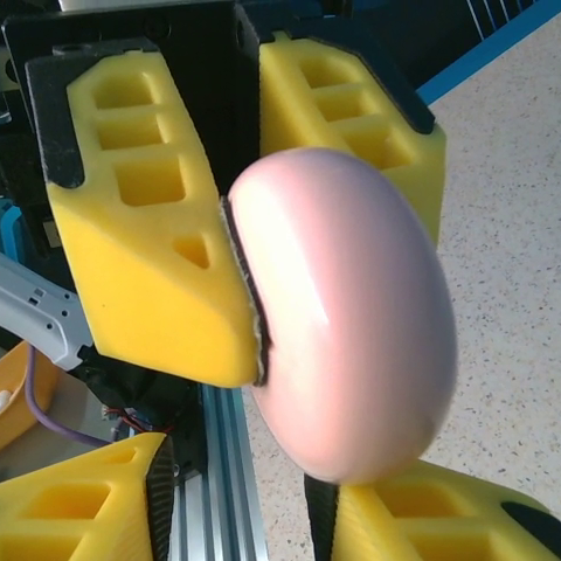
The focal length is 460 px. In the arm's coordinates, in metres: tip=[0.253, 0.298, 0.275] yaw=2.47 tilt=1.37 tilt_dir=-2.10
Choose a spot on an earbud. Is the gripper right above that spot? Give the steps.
Earbud: pixel (353, 400)
Going straight down, the gripper lands at: (238, 455)
Gap right in the picture ≈ 0.035 m
Gap up in the picture ≈ -0.018 m, ignoring height (the point only appears above the landing spot because of the viewpoint)
Picture right, in the arm's axes = (cos(yaw), sin(yaw)) = (cos(2.47), sin(2.47)) = (-0.783, 0.622)
Picture up, in the arm's axes = (-sin(yaw), cos(yaw)) = (-0.622, -0.783)
Move = gap right * picture right + gap up * picture up = 0.035 * (-0.783, 0.622) + (-0.018) * (-0.622, -0.783) = (-0.016, 0.036) m
Goal = tip + move = (0.253, 0.298) + (-0.016, 0.036) = (0.237, 0.334) m
Length of the move = sqrt((-0.016)^2 + 0.036^2) = 0.039 m
Lined up (within 0.02 m)? 0.039 >= 0.02, so no
